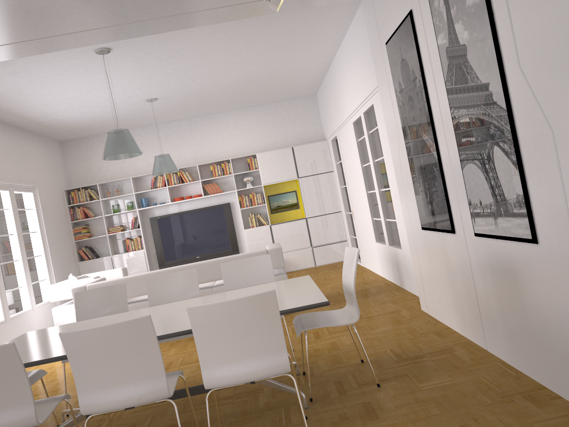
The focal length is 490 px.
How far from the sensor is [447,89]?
3426mm

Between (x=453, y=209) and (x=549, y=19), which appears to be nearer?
(x=549, y=19)

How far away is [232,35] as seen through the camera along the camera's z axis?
6.00m

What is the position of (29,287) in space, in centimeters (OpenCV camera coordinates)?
(-396, 130, 764)

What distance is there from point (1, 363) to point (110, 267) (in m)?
7.53

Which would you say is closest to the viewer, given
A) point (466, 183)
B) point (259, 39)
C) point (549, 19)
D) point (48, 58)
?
point (549, 19)

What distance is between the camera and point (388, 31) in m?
4.51

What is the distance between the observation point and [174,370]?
15.5ft

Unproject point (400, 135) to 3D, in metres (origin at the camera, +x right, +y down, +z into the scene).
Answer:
(1.11, -0.65, 4.72)

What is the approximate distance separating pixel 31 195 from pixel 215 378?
7.07 meters

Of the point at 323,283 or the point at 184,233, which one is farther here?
the point at 184,233

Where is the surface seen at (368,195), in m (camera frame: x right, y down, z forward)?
(1.27, -0.11, 7.45)

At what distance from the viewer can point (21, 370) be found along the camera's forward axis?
8.41ft

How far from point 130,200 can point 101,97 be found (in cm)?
301

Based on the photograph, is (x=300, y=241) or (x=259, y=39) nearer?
(x=259, y=39)

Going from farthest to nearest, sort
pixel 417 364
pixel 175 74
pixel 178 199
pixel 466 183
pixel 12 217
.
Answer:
pixel 178 199 > pixel 12 217 > pixel 175 74 > pixel 417 364 > pixel 466 183

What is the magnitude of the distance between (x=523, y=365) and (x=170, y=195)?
790cm

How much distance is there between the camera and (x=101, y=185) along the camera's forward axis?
1002cm

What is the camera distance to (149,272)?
6050mm

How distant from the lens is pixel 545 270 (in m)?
2.67

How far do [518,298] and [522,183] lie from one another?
77 cm

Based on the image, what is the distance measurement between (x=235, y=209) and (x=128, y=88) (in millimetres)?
3656

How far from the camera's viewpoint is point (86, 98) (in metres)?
7.45
